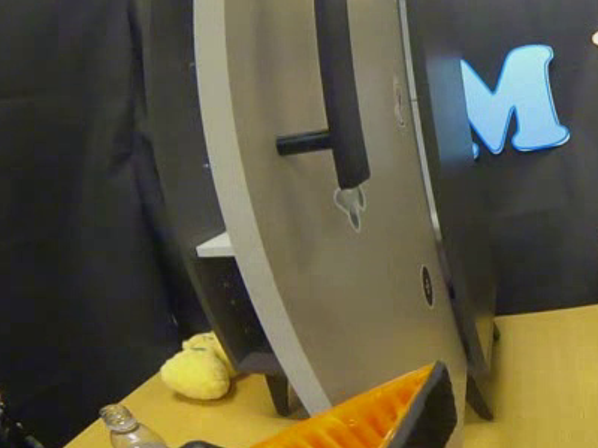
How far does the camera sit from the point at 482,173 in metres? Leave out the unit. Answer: 0.998
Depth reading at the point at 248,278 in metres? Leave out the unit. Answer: 0.178
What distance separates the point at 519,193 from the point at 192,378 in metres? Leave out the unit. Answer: 0.837
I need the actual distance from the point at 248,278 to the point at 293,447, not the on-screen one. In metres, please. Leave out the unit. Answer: 0.079
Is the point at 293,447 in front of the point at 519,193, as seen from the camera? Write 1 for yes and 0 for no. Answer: 1
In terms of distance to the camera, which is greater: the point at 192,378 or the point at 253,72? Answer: point at 192,378
